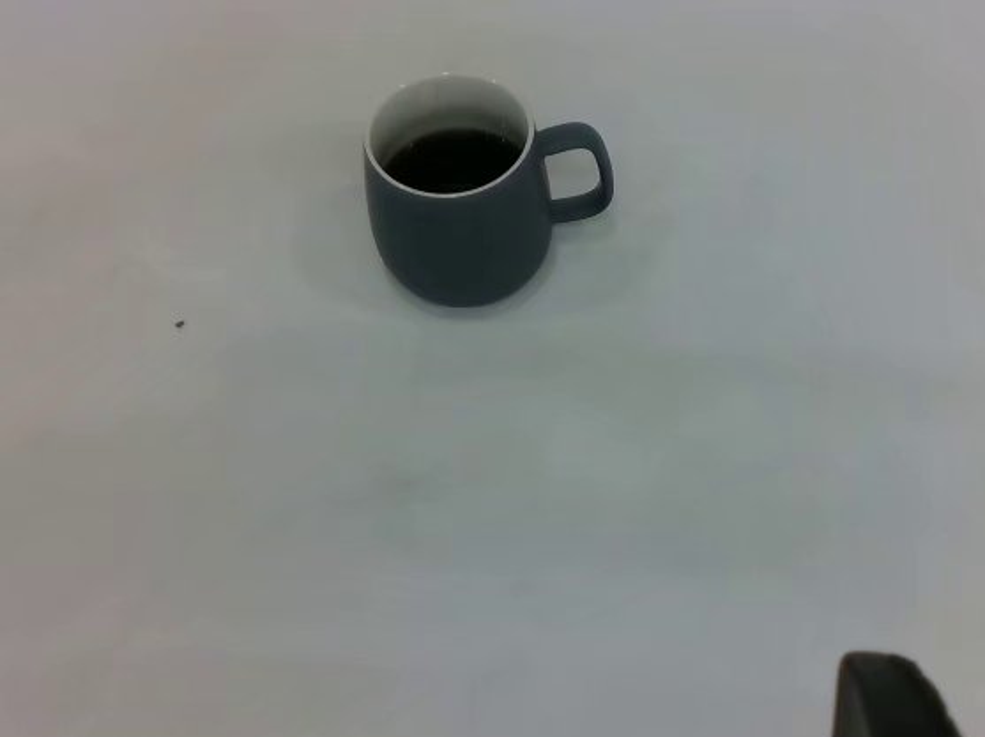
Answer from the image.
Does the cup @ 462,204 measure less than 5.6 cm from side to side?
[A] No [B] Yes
[A] No

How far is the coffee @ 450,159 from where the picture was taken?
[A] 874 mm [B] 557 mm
[B] 557 mm

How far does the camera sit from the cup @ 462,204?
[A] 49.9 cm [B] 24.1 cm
[A] 49.9 cm

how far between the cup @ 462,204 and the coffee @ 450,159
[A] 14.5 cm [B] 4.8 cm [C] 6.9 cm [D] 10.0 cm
[C] 6.9 cm

